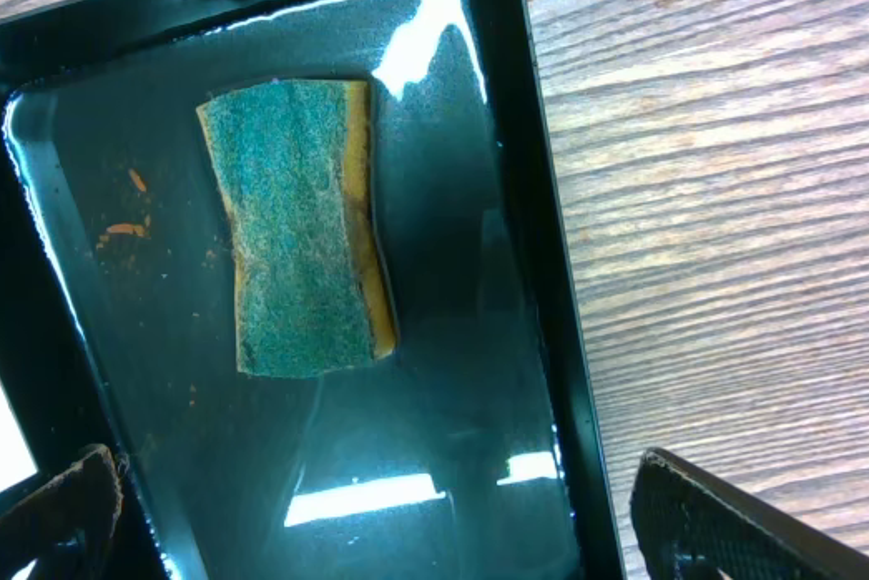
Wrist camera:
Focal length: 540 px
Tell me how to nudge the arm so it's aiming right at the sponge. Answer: 2.3 centimetres to the left, 1.3 centimetres up
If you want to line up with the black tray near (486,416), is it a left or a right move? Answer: right
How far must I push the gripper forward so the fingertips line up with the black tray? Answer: approximately 9.8 centimetres
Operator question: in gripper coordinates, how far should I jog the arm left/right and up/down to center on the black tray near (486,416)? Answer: 4.4 centimetres to the right, 6.5 centimetres down
